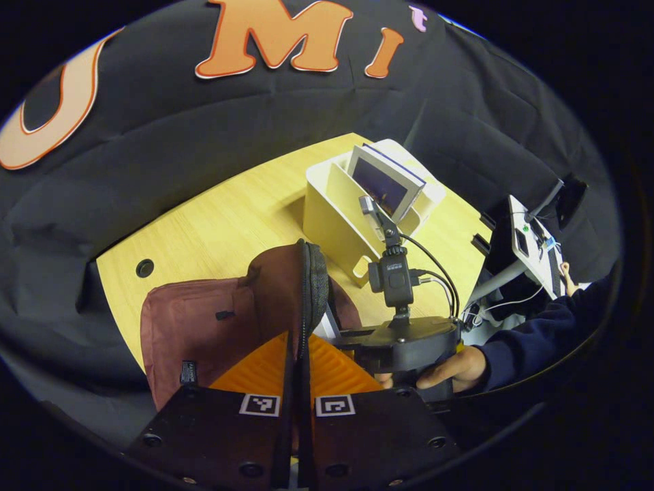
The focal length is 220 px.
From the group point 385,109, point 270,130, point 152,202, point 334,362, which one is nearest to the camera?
point 334,362

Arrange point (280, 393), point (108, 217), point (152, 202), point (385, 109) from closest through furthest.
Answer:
point (280, 393) < point (108, 217) < point (152, 202) < point (385, 109)

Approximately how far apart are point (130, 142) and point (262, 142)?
15.17 inches

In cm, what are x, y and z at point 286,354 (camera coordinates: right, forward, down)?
(-2.0, 10.4, 6.8)

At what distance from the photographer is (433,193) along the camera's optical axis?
1.707 ft

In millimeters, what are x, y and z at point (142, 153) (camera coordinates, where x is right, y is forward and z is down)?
(-362, 283, -221)

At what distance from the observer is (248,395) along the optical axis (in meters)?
0.061

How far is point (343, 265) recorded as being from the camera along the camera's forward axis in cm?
50.6

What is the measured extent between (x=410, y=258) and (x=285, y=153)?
1.910ft

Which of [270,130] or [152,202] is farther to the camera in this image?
[270,130]

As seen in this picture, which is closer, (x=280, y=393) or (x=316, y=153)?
(x=280, y=393)

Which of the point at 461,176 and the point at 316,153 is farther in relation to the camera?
the point at 461,176

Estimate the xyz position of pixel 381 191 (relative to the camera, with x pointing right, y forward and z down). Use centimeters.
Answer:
(11.7, 43.5, -12.6)

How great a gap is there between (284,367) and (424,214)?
0.549m

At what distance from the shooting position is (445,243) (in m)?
0.634

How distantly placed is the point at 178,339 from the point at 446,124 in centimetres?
141.3

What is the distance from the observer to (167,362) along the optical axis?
26.3 centimetres

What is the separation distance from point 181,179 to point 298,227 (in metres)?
0.347

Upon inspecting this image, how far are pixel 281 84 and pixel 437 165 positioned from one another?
3.445ft

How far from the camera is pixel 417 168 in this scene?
0.561 m

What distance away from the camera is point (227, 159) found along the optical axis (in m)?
0.517

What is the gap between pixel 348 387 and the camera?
0.078 metres

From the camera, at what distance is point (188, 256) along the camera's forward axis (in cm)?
46.2
